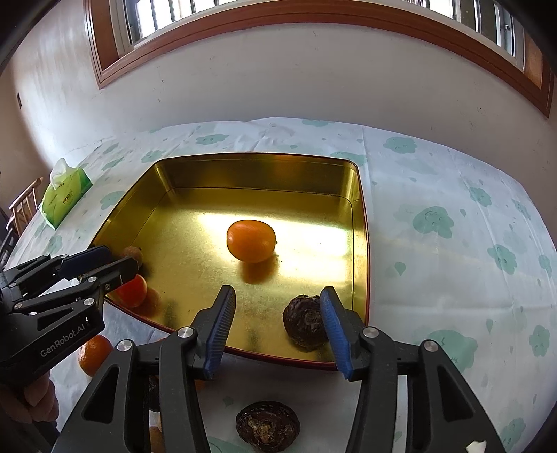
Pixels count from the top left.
Find how much deeper pixel (203, 191) is than the orange at (251, 240) in this image.
approx. 89 mm
Depth reading at pixel (328, 305)?
approx. 100 mm
So how much further back is pixel (213, 266) than pixel (315, 322), then?
approx. 59 mm
Hey, which is nearer the camera, pixel (438, 164) or pixel (442, 191)?
pixel (442, 191)
How far does pixel (421, 220) lie from the point of view of this shot?
approx. 199 mm
Straight-line distance, pixel (421, 220) to the orange at (251, 240)?
approx. 185 mm
